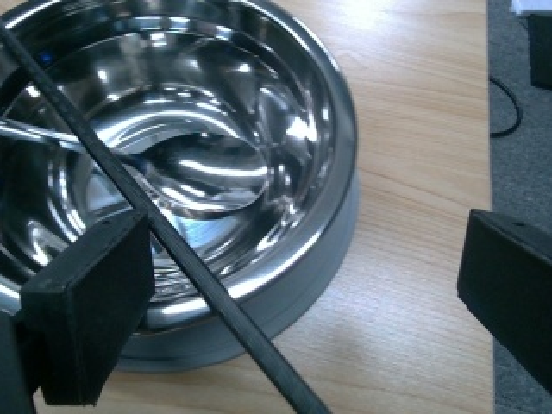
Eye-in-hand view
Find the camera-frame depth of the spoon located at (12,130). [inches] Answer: 5in
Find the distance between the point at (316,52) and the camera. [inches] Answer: 5in
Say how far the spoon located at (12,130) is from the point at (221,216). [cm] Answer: 8cm
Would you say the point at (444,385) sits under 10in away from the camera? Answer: Yes
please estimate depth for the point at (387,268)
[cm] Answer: 16cm
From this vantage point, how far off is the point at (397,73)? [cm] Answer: 20cm
